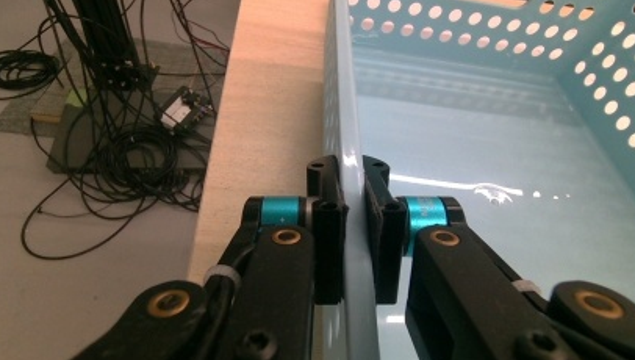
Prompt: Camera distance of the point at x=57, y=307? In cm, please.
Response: 78.2 centimeters

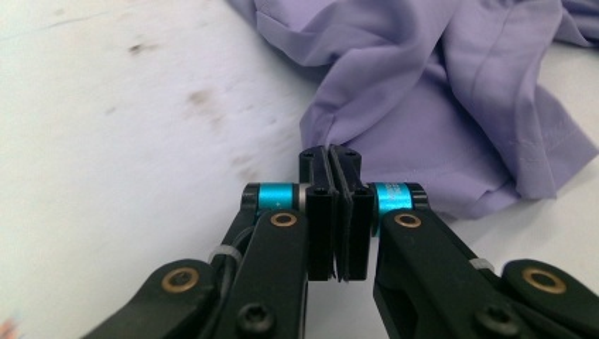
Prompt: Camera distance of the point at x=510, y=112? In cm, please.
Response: 12.5 centimeters

